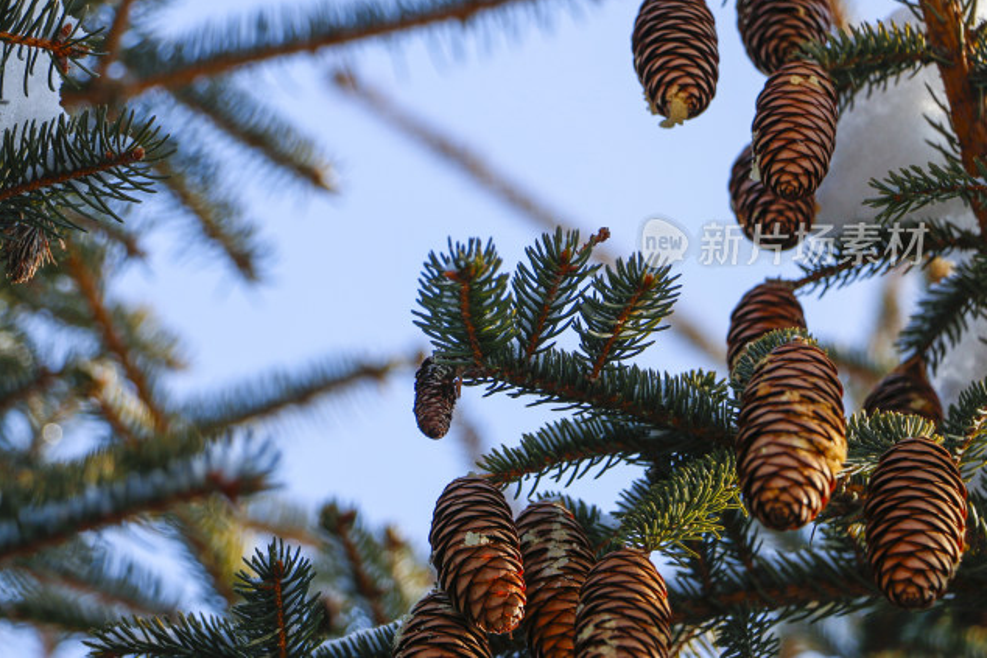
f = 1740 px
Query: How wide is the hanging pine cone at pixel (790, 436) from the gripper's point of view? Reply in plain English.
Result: The breadth of the hanging pine cone at pixel (790, 436) is about 5.1 centimetres.
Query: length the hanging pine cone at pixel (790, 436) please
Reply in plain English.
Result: From one end to the other, the hanging pine cone at pixel (790, 436) is roughly 8.8 centimetres.
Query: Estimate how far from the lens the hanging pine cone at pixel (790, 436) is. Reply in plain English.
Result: Relative to the camera, the hanging pine cone at pixel (790, 436) sits at a depth of 80.5 centimetres.
